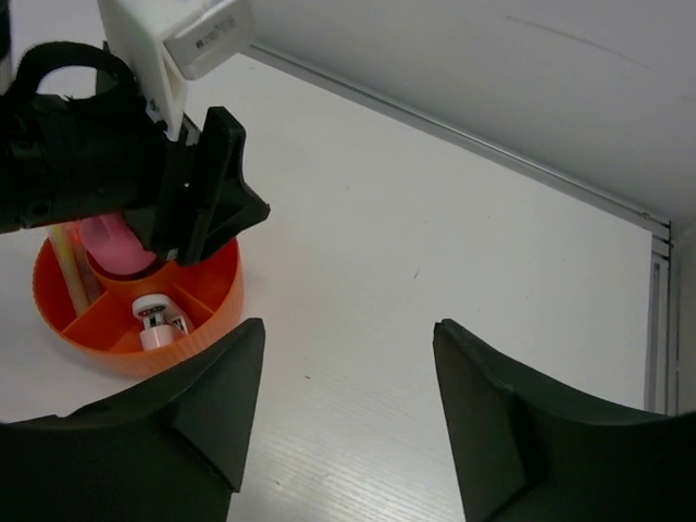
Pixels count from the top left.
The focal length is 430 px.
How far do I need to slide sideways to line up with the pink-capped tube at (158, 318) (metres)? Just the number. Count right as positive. -0.142
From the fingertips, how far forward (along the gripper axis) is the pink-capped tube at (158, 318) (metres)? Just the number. 0.097
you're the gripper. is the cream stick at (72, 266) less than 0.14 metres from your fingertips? No.
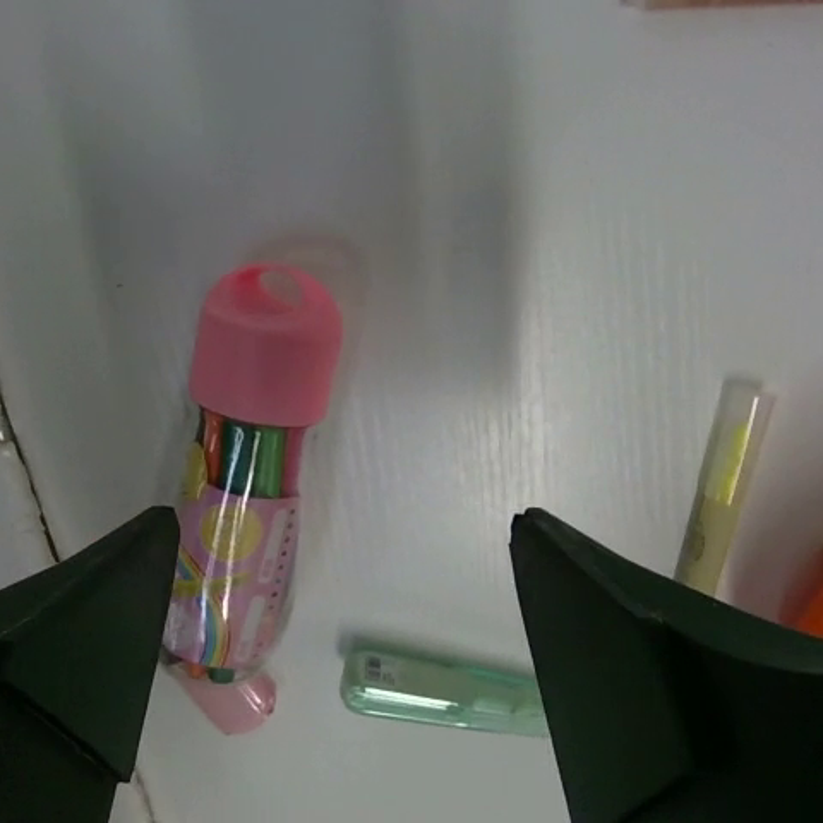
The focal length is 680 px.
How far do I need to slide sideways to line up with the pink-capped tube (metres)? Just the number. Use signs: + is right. -0.029
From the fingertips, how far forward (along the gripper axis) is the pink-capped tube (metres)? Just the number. 0.036
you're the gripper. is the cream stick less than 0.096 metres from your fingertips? No.
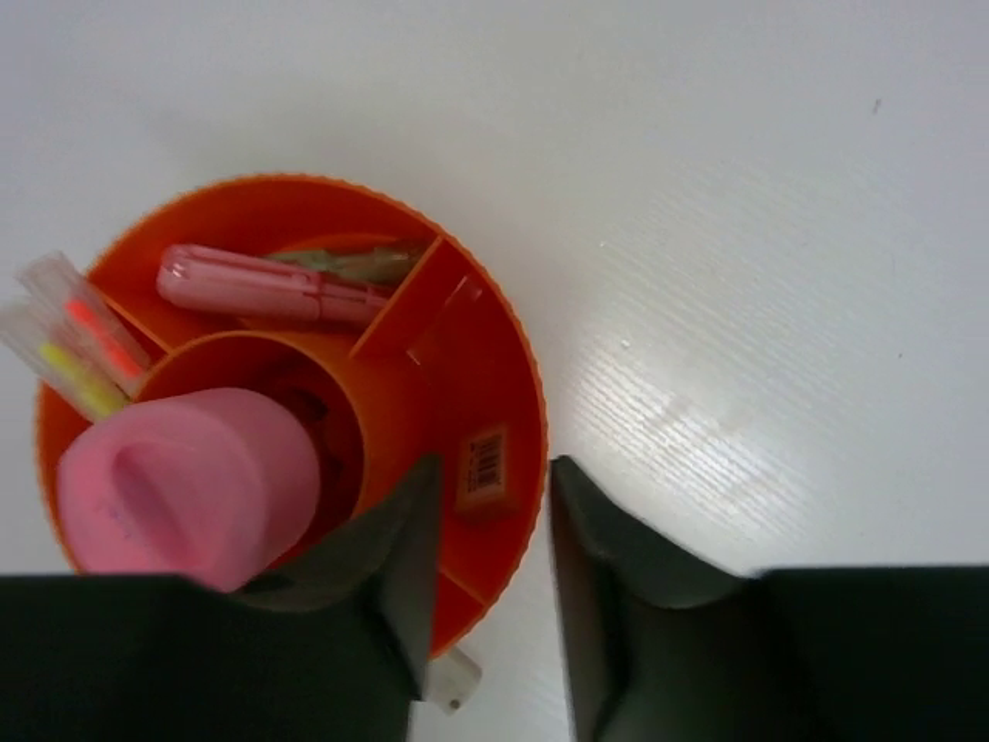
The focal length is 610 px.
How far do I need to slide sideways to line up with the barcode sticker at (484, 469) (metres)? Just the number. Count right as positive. -0.004
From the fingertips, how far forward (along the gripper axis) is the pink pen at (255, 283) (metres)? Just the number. 0.064
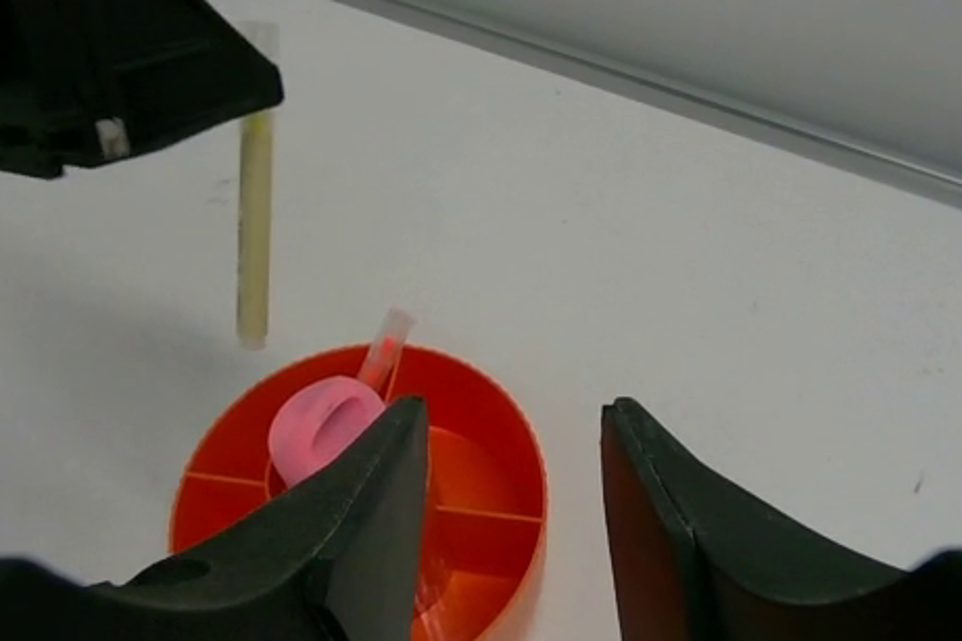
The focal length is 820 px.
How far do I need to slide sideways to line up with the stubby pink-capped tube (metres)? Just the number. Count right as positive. -0.065
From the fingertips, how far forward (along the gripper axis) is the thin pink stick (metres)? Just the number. 0.137
